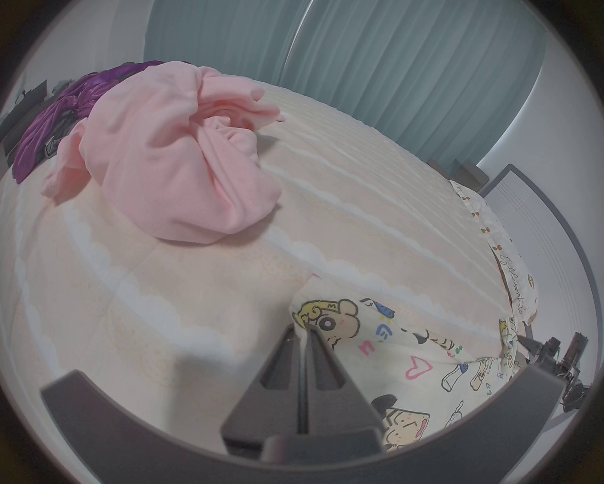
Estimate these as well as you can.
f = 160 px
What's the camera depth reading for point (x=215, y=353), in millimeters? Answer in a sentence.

It's roughly 62 mm from the lens.

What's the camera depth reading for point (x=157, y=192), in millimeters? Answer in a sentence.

It's roughly 61 mm from the lens.

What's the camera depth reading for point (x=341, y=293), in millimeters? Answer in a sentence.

It's roughly 95 mm from the lens.

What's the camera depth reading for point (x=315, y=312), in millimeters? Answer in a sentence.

It's roughly 84 mm from the lens.

